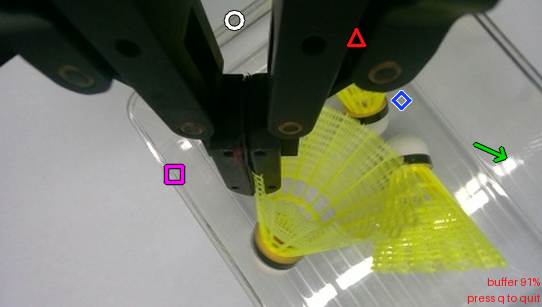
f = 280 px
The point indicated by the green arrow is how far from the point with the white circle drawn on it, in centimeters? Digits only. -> 21
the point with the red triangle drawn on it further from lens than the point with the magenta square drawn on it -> no
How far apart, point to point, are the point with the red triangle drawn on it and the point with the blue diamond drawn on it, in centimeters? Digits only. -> 16
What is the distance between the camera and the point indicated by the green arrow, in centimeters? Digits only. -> 18
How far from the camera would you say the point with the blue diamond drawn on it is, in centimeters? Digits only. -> 19
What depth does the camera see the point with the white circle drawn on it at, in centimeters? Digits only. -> 21
